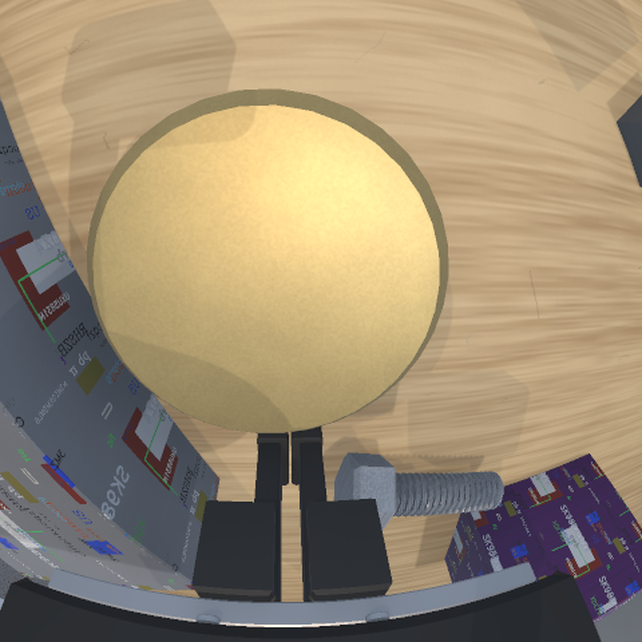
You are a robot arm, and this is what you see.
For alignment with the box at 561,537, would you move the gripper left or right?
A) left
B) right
B
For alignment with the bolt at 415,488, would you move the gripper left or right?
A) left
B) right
B
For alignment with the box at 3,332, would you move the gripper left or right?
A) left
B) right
A
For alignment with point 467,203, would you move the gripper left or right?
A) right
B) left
A
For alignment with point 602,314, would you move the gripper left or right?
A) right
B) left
A
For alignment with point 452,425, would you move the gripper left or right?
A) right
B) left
A
